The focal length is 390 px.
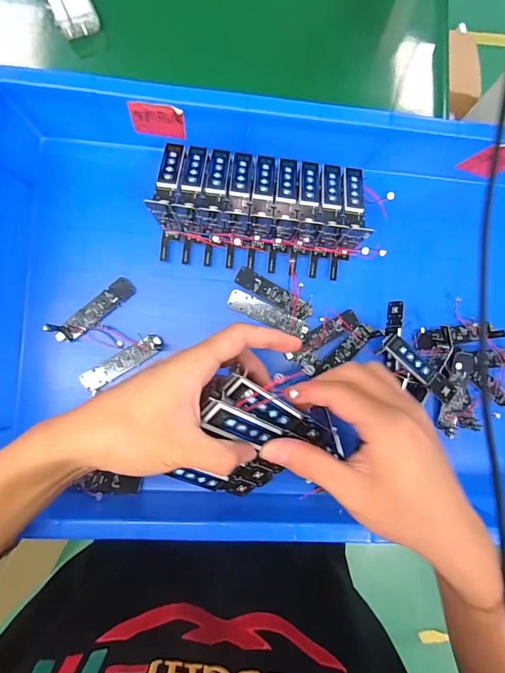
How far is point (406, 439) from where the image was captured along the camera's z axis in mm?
207

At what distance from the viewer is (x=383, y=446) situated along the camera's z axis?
0.21m

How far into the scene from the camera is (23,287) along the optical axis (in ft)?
1.22

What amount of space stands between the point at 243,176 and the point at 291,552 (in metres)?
0.36

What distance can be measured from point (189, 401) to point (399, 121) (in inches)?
11.59

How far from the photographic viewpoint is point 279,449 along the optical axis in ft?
0.75

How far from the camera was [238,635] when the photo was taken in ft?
0.90

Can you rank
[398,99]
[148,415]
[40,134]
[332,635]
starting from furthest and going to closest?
1. [398,99]
2. [40,134]
3. [332,635]
4. [148,415]

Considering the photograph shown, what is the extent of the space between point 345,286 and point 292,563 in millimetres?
278

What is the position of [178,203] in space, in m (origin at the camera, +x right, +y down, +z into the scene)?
(-0.062, -0.113, 0.337)

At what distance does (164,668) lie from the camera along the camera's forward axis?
23.5 centimetres

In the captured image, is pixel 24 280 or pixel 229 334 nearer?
pixel 229 334

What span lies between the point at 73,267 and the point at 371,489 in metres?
0.36

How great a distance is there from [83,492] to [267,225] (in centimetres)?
28.7

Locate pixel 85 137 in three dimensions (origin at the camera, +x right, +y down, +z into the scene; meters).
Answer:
(-0.169, -0.203, 0.414)

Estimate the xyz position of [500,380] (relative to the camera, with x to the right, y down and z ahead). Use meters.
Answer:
(0.254, 0.045, 0.379)

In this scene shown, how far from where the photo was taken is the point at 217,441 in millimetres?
232

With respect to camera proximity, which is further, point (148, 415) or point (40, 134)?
point (40, 134)

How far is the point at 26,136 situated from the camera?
1.218 ft

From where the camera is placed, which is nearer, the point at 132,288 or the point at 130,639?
the point at 130,639

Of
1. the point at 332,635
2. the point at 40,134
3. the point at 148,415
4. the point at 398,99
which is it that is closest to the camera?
the point at 148,415

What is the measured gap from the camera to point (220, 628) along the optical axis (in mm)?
279

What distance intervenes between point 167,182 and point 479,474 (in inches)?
17.09
